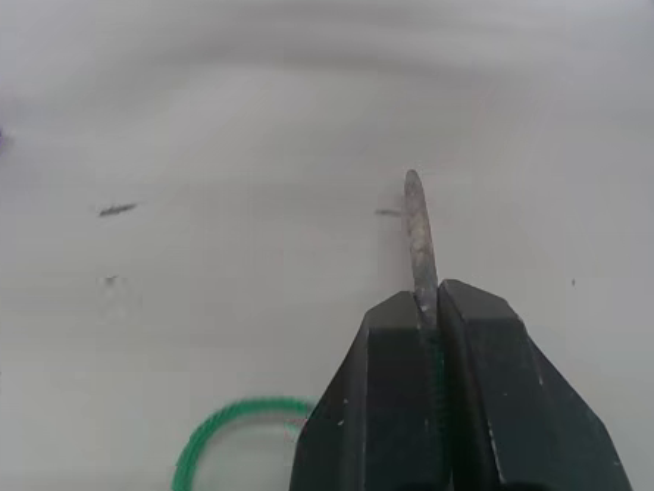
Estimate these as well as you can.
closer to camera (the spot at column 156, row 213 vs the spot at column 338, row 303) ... the spot at column 338, row 303
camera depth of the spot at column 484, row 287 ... 0.112 m
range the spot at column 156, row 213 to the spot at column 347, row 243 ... 0.044 m
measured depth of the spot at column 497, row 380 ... 0.066 m
